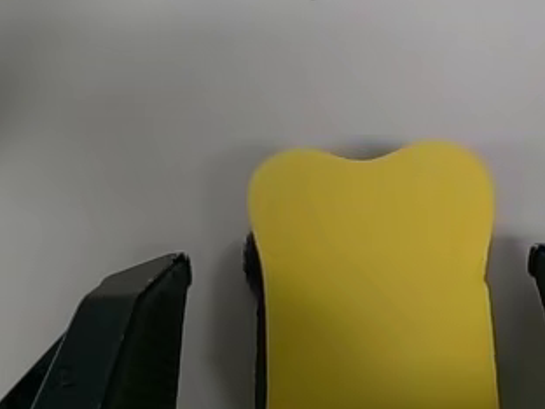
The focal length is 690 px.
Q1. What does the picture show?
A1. A yellow object with a wavy top edge and a dark underside lies against a plain grey-white surface, with dark gripper jaws on either side.

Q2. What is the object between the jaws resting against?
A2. A plain grey-white surface.

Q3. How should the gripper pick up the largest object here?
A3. Line the jaws up with its two long sides and close them gently.

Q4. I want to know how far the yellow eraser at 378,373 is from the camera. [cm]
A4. 8.8 cm

